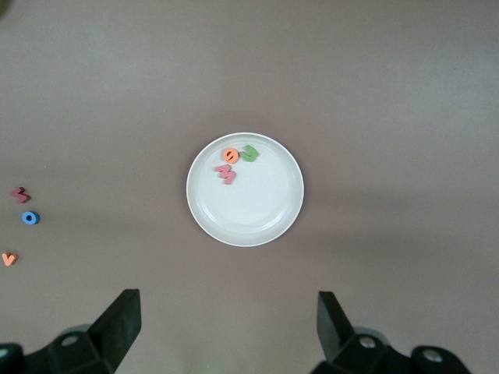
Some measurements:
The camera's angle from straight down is 13 deg.
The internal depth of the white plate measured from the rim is 18 mm.
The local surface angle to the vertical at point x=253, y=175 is 88 deg.
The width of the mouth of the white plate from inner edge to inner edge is 188 mm.
